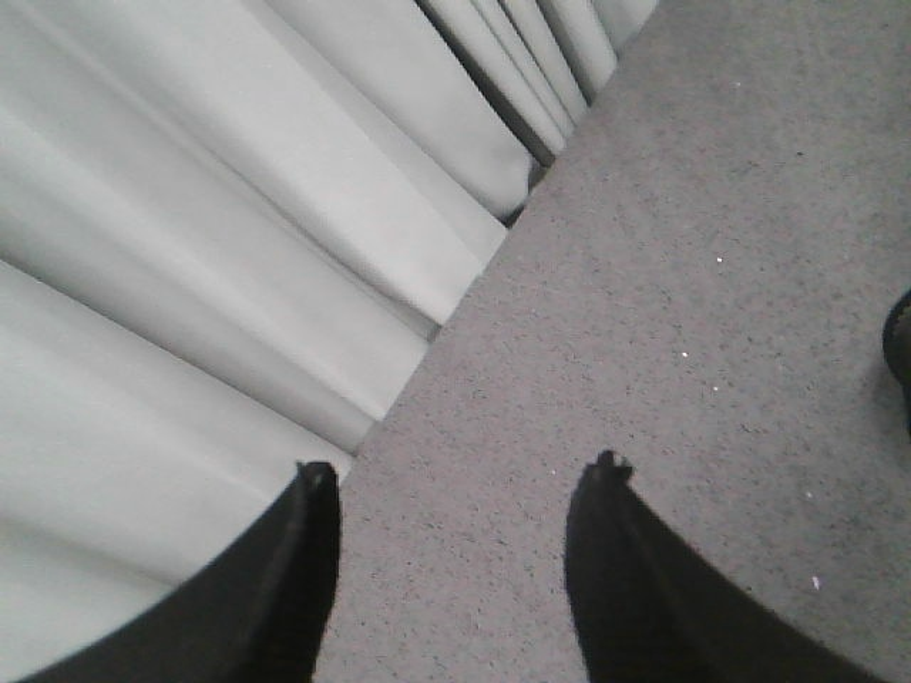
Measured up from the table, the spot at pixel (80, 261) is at 294 mm.
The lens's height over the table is 459 mm.
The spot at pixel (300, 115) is 253 mm above the table.
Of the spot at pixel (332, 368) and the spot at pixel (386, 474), the spot at pixel (386, 474) is lower.
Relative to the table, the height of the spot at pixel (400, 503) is 0 mm.
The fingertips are 364 mm off the table.
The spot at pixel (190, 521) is 104 mm above the table.
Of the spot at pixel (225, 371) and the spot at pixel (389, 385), the spot at pixel (225, 371) is higher.
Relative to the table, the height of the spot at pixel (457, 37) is 180 mm.
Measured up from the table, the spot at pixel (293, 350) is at 133 mm.
